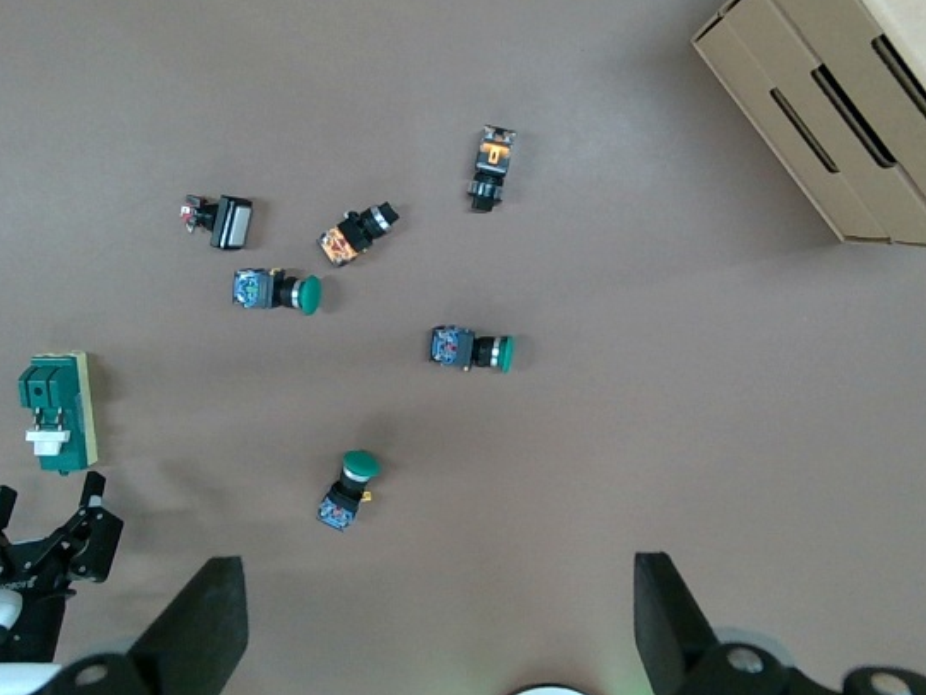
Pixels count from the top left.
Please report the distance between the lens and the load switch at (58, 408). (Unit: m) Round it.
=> Close to 0.65 meters.
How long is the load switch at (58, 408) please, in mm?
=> Looks like 123 millimeters.
